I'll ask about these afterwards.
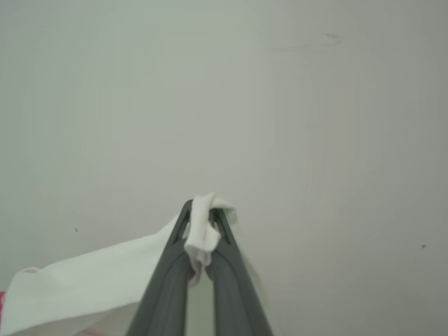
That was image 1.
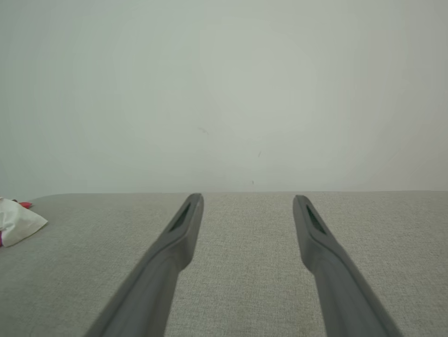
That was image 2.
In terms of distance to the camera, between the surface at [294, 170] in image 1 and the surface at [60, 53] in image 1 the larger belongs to the surface at [60, 53] in image 1.
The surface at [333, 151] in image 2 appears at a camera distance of 61.3 centimetres.
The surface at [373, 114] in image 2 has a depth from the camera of 54.5 centimetres.
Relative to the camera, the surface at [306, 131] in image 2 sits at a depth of 60.8 centimetres.
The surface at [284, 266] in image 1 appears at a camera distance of 35.9 centimetres.
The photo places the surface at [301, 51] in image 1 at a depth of 35.3 centimetres.
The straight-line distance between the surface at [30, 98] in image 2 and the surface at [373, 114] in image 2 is 102.6 centimetres.
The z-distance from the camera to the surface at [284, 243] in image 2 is 28.0 centimetres.
